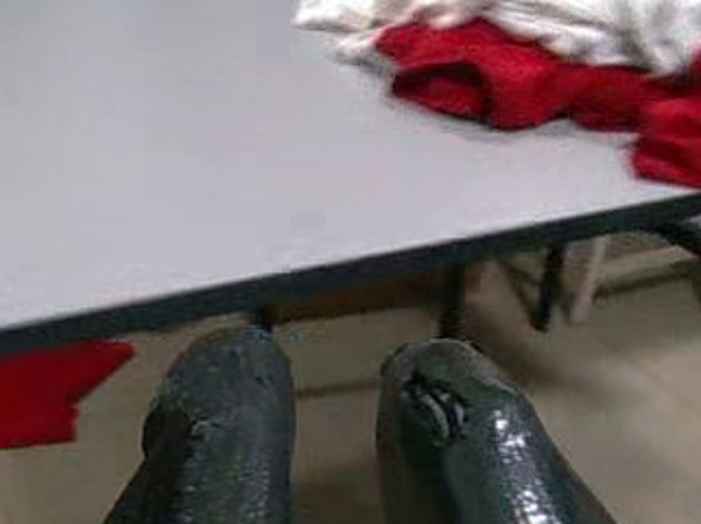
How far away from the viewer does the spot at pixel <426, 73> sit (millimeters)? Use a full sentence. From where the picture was taken, the spot at pixel <426, 73> is about 594 millimeters away.
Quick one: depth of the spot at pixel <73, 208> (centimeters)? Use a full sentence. The camera sees the spot at pixel <73, 208> at a depth of 43.5 centimeters.
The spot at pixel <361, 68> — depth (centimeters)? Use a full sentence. In camera coordinates, the spot at pixel <361, 68> has a depth of 66.9 centimeters.
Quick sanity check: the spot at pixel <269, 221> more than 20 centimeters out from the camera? yep
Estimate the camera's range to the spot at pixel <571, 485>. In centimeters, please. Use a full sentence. The spot at pixel <571, 485> sits 7.1 centimeters from the camera.
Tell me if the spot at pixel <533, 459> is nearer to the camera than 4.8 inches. yep
